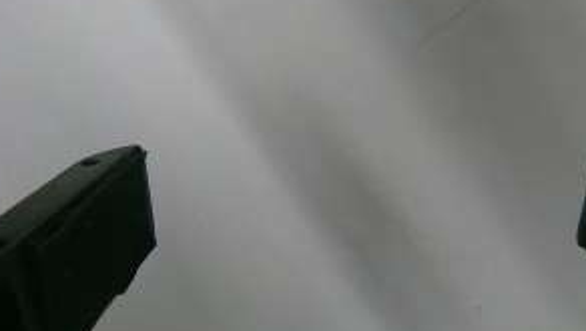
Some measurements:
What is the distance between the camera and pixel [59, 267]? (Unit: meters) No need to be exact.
0.07 meters

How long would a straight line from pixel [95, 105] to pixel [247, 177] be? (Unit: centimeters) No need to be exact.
7 centimeters

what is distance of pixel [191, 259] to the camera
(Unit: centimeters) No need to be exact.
18 centimeters

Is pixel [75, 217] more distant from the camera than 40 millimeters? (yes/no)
yes

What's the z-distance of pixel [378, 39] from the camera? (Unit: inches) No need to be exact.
7 inches

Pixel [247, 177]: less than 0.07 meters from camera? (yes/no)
no

